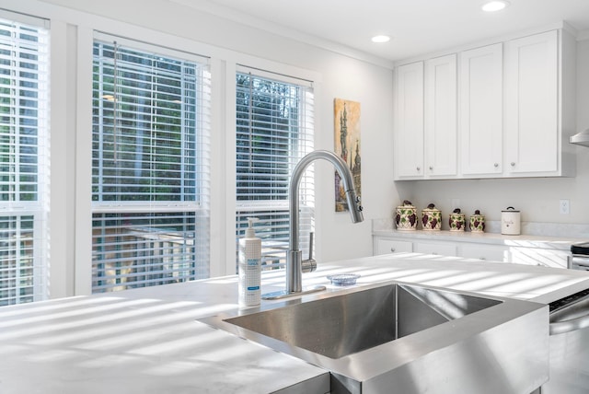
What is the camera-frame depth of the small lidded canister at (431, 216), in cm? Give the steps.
Opposite edges: (431, 203), (431, 230)
True size across the view ~ 25.6 cm
Size in the image = 230 - 203 = 27 px
Focal length ~ 460 px
Depth = focal length * true size / size in the image = 460 * 25.6 / 27 = 436.1 cm
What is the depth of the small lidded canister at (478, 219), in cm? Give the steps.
Opposite edges: (477, 209), (477, 232)
True size across the view ~ 20.2 cm
Size in the image = 232 - 209 = 23 px
Depth = focal length * true size / size in the image = 460 * 20.2 / 23 = 404.0 cm
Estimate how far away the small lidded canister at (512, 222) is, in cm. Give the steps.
Opposite edges: (510, 206), (510, 235)
True size across the view ~ 23.3 cm
Size in the image = 235 - 206 = 29 px
Depth = focal length * true size / size in the image = 460 * 23.3 / 29 = 369.6 cm
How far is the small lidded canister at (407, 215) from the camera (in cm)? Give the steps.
Opposite edges: (406, 199), (406, 230)
True size across the view ~ 28.9 cm
Size in the image = 230 - 199 = 31 px
Depth = focal length * true size / size in the image = 460 * 28.9 / 31 = 428.8 cm
